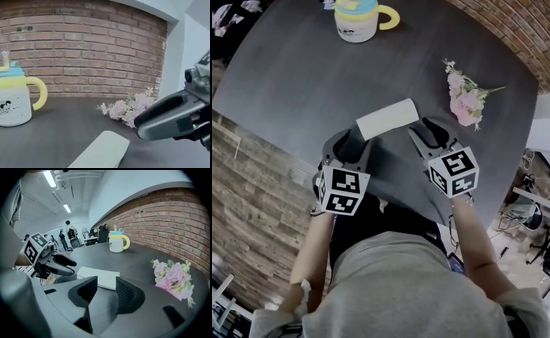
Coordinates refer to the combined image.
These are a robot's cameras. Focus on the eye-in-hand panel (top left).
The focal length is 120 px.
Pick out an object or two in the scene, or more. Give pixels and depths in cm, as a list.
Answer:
- brick wall [77,37]: 82.5 cm

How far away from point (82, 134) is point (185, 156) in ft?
0.831

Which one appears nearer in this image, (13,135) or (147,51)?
(13,135)

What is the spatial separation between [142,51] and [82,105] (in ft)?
2.373

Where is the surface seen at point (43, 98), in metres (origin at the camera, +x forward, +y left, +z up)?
(0.354, 0.196, -0.038)

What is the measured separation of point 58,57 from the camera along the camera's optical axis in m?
0.789

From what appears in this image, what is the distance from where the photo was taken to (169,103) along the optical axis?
21.4 cm

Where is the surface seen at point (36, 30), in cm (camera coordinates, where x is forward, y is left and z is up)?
(72.6, 41.2, 37.7)

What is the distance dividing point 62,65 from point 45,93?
1.573 feet

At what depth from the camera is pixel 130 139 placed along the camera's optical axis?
272 mm

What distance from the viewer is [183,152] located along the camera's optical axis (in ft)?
0.799

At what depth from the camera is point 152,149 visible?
0.792 ft

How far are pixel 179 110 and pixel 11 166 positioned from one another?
0.272 meters

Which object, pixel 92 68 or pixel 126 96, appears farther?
pixel 126 96

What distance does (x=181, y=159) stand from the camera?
0.213 m

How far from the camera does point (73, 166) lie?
122 millimetres

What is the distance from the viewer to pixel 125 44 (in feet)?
3.133

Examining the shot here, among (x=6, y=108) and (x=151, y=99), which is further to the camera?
(x=151, y=99)
